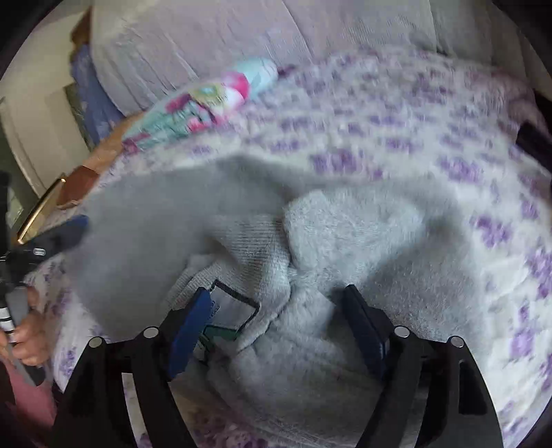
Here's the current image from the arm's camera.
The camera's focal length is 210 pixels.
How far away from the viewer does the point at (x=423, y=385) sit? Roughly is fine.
The picture puts the point at (x=423, y=385) at a depth of 2 in.
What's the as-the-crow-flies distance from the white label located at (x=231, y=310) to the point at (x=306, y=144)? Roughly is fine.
The distance from the white label located at (x=231, y=310) to the point at (x=306, y=144) is 10 in.
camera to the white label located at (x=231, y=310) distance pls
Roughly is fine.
Measured from the camera, the white label located at (x=231, y=310) is 4 in away.
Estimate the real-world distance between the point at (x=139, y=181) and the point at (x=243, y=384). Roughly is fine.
The distance of the point at (x=139, y=181) from the point at (x=243, y=384) is about 12 in.
